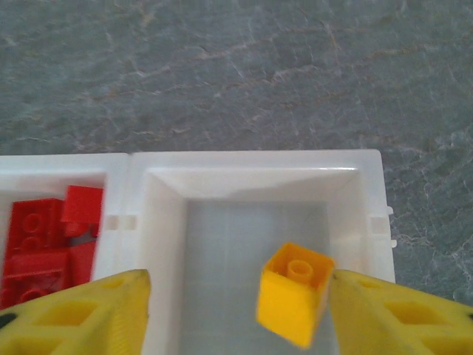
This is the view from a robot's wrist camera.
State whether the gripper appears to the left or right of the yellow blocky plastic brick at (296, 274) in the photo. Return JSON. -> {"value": "left"}
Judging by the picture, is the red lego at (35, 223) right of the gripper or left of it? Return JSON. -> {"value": "left"}
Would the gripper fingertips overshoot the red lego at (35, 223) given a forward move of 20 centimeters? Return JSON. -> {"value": true}
